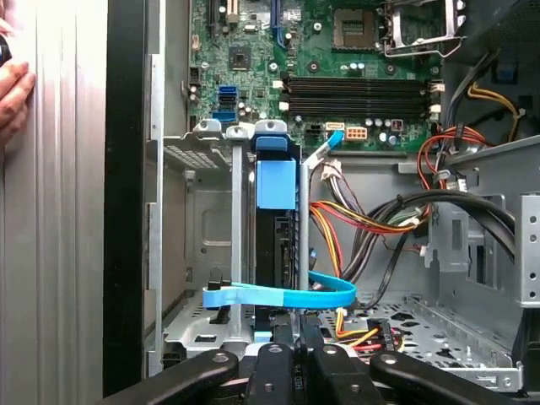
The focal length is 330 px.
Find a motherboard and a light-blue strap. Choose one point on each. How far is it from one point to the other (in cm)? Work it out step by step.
Motherboard: pixel (305, 63), depth ≈ 32.2 cm
Light-blue strap: pixel (248, 294), depth ≈ 16.9 cm
Offset in the image plane ≈ 18.9 cm
Depth offset = 32.2 - 16.9 = 15.3 cm
Distance = √(offset in the image plane² + depth offset²) = √(18.9² + 15.3²) = 24.3 cm
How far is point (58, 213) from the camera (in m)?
0.336
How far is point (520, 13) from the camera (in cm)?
25.3
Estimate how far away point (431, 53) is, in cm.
31.5
